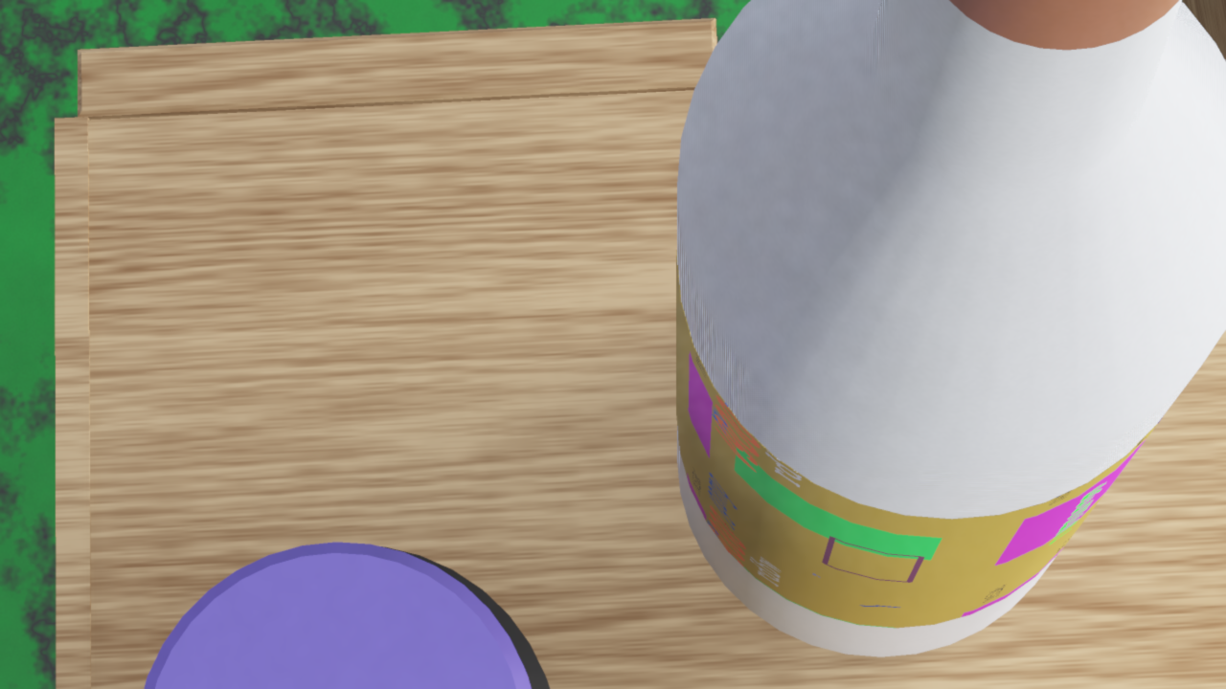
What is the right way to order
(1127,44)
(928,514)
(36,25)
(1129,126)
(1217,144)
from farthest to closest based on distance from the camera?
(36,25) > (928,514) > (1217,144) > (1129,126) > (1127,44)

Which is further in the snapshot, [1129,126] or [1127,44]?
[1129,126]

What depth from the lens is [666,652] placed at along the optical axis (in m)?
0.568

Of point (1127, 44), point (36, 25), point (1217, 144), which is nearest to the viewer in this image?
point (1127, 44)

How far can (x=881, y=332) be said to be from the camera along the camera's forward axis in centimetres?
36.8

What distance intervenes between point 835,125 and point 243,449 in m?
0.249

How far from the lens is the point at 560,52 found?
596mm

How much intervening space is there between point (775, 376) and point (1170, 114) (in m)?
0.064

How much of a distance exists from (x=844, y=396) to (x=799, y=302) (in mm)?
15

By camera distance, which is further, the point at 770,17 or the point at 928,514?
the point at 928,514

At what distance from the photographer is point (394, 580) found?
45.3 cm

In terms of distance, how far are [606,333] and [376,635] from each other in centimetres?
14.3

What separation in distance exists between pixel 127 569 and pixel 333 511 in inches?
1.59

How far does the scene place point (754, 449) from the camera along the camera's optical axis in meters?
0.431

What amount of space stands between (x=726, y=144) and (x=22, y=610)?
0.769 meters

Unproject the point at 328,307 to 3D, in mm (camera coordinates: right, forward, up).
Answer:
(-55, 585, 7)

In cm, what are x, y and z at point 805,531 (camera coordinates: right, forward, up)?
(2.9, 46.0, -2.8)

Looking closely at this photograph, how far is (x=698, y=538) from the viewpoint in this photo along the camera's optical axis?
1.855ft

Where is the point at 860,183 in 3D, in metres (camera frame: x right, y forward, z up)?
(0.029, 0.353, 0.019)

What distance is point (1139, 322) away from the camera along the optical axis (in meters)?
0.371

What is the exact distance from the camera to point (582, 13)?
3.786ft

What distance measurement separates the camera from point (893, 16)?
1.062 feet
